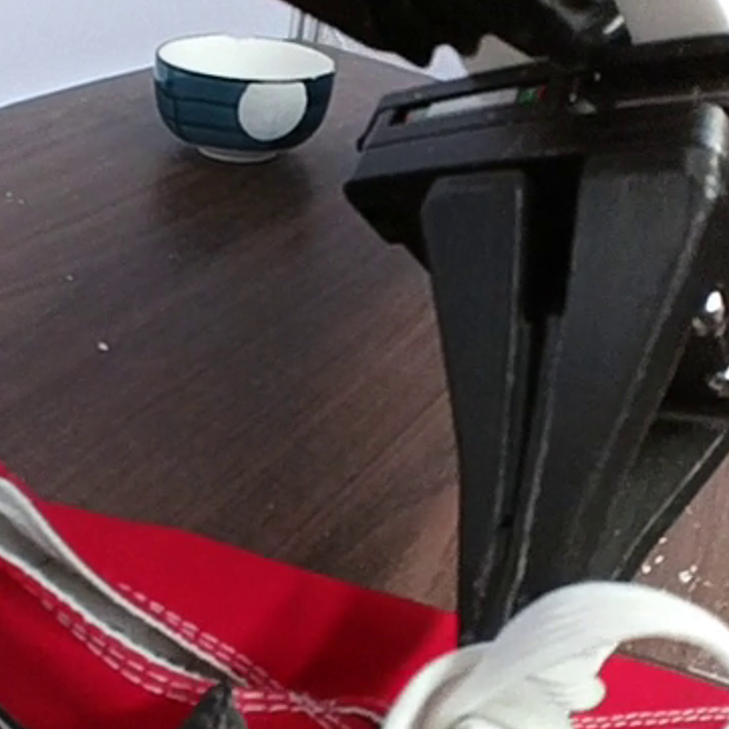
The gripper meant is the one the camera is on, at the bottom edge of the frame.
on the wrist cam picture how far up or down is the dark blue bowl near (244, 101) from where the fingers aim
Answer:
Up by 8 centimeters.
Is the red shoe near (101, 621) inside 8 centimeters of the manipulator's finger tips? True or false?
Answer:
True.
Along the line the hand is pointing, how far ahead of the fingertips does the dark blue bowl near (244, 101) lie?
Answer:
32 centimeters.
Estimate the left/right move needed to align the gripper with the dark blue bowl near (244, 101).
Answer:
Left by 6 centimeters.
